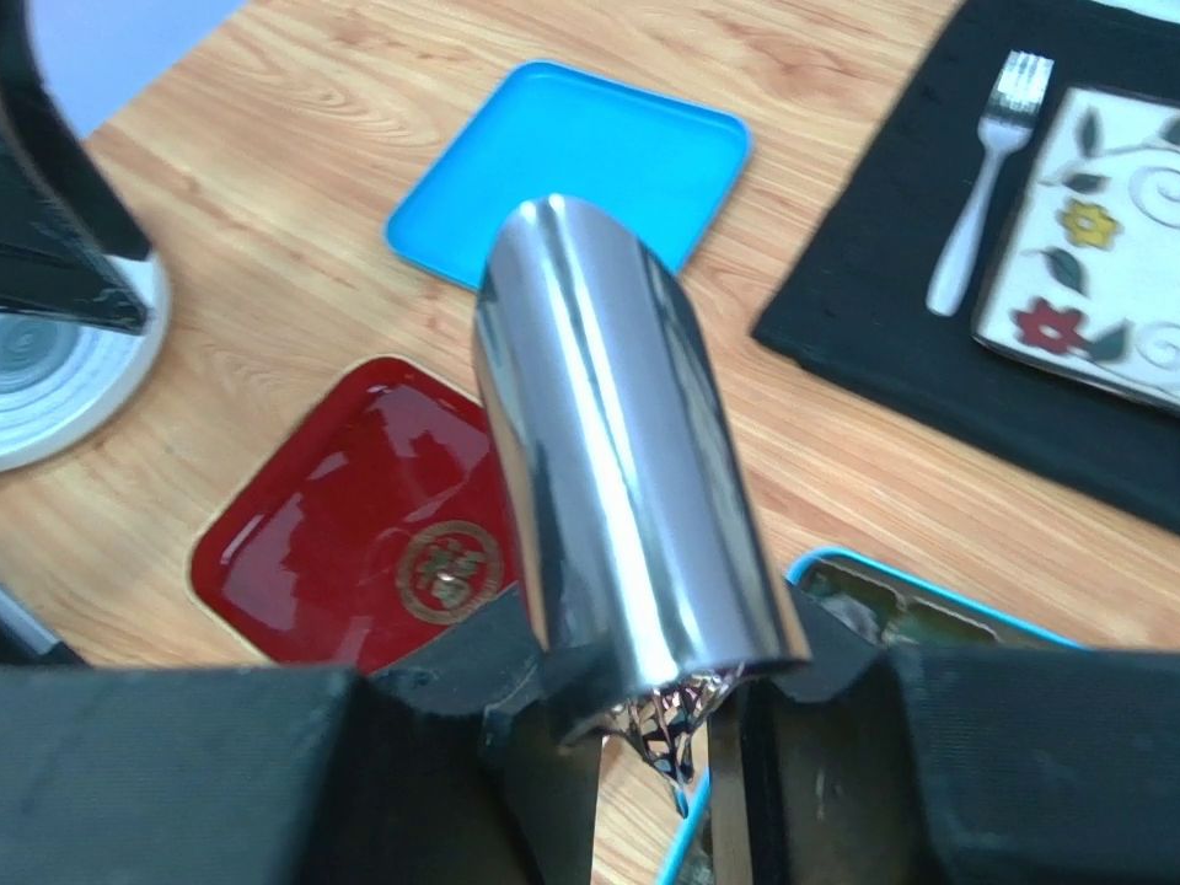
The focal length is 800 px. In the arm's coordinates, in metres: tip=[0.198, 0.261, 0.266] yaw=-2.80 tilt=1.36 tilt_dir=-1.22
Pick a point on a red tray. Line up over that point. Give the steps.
Red tray: pixel (354, 554)
Going straight down, the gripper lands at: (700, 718)
Error right in the picture: about -0.180 m
Error up in the picture: about 0.086 m
Picture right, in the arm's axes = (cos(yaw), sin(yaw)) = (cos(-2.80), sin(-2.80)) = (-0.942, -0.335)
Picture up, in the arm's axes = (-sin(yaw), cos(yaw)) = (0.335, -0.942)
Move = error right * picture right + error up * picture up = -0.180 * (-0.942, -0.335) + 0.086 * (0.335, -0.942) = (0.198, -0.021) m
Goal = tip + move = (0.198, 0.261) + (0.198, -0.021) = (0.396, 0.240) m
Distance to move = sqrt(0.198^2 + (-0.021)^2) = 0.199 m
Lined up before moving (within 0.02 m)? 0.199 >= 0.02, so no
